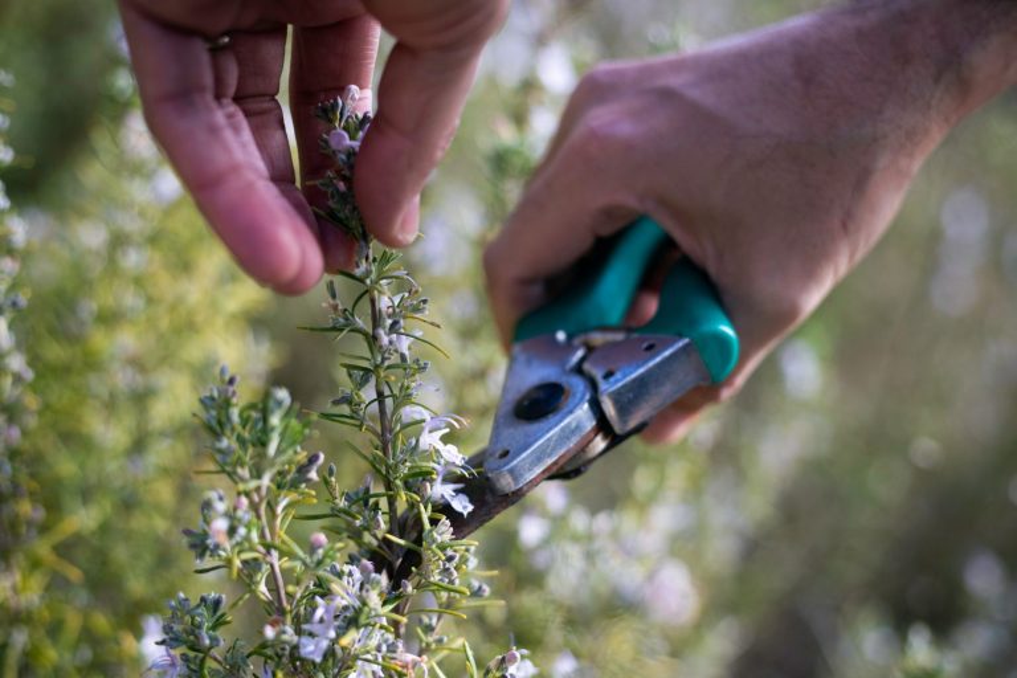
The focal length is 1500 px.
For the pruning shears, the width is 5.2 cm.
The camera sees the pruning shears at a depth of 48.7 cm.
